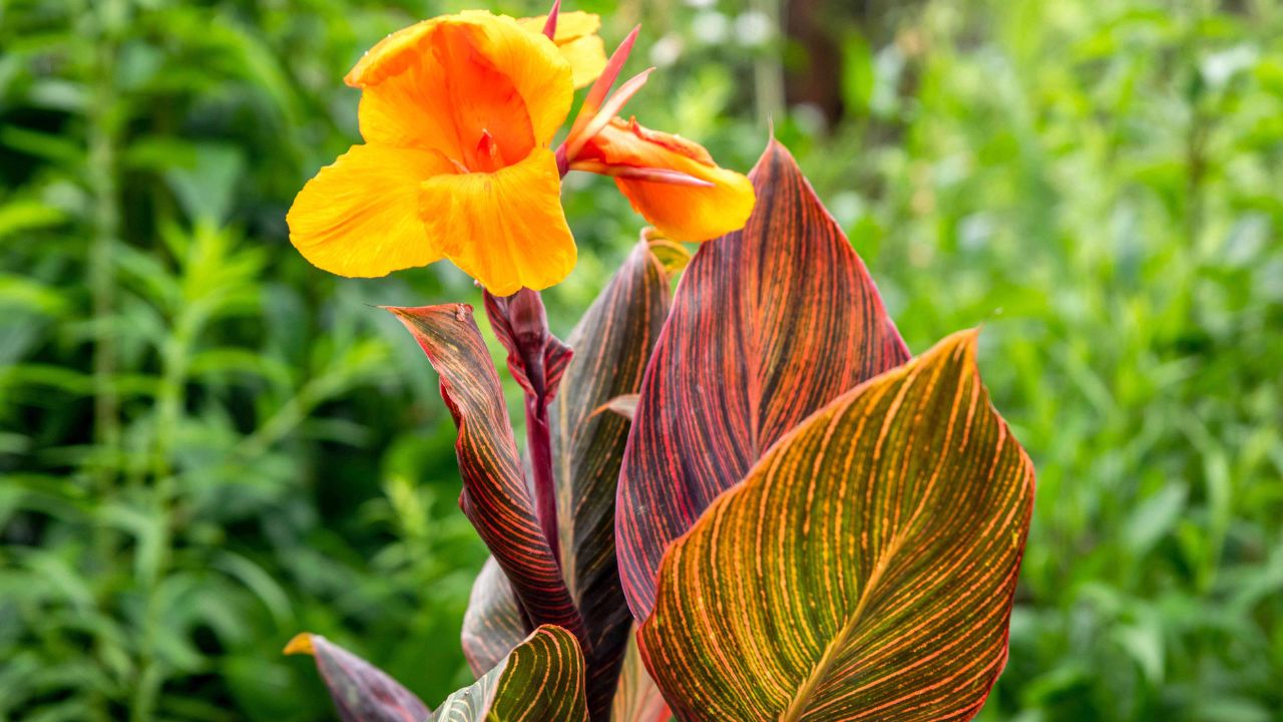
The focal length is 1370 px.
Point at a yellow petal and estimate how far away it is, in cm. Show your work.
Location: (462, 85)
Opposite edges: (349, 82), (572, 87)
Size in the image = sqrt((572 - 349)^2 + (87 - 82)^2) = 223 px
True size ≈ 8.8 cm
Depth = focal length * true size / size in the image = 1370 * 8.8 / 223 = 54.1 cm
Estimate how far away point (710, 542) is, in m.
0.522
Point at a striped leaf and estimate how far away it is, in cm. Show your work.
Location: (743, 361)
Opposite edges: (623, 589), (828, 215)
Size in the image = sqrt((828 - 623)^2 + (589 - 215)^2) = 426 px
True size ≈ 19.0 cm
Depth = focal length * true size / size in the image = 1370 * 19.0 / 426 = 61.1 cm
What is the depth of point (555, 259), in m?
0.523
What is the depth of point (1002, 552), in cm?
51.9
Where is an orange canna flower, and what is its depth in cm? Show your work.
Location: (448, 159)
Opposite edges: (363, 275), (537, 33)
Size in the image = sqrt((537 - 363)^2 + (275 - 33)^2) = 298 px
True size ≈ 11.6 cm
Depth = focal length * true size / size in the image = 1370 * 11.6 / 298 = 53.3 cm
